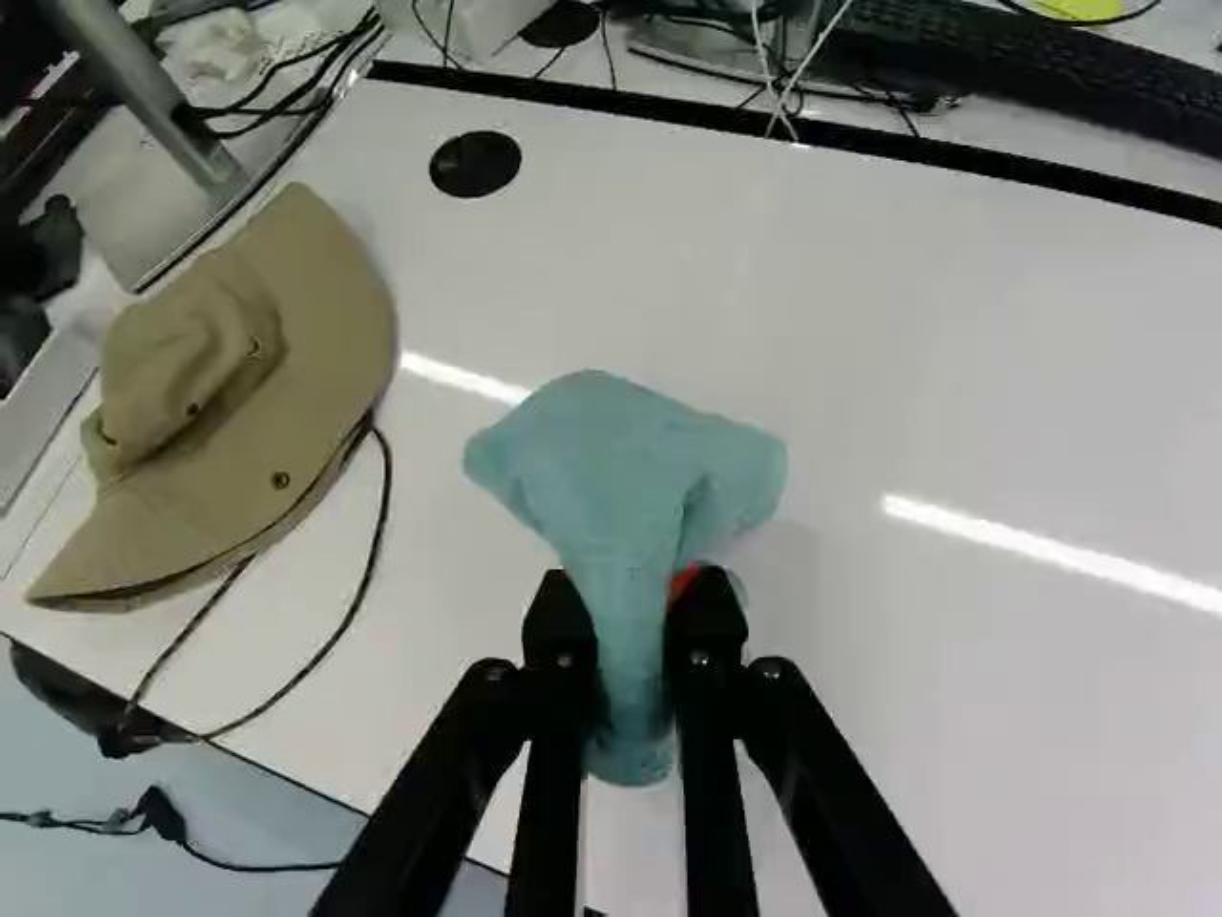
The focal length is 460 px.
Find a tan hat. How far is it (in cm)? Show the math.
Location: (231, 402)
Edge pixels: (116, 316), (279, 533)
Size in pixels = sqrt((279 - 116)**2 + (533 - 316)**2) = 271 px
True size ~ 18.1 cm
Distance from the camera = focal length * true size / size in pixels = 460 * 18.1 / 271 = 30.7 cm
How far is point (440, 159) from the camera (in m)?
0.435
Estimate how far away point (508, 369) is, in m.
0.354
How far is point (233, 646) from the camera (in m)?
0.293
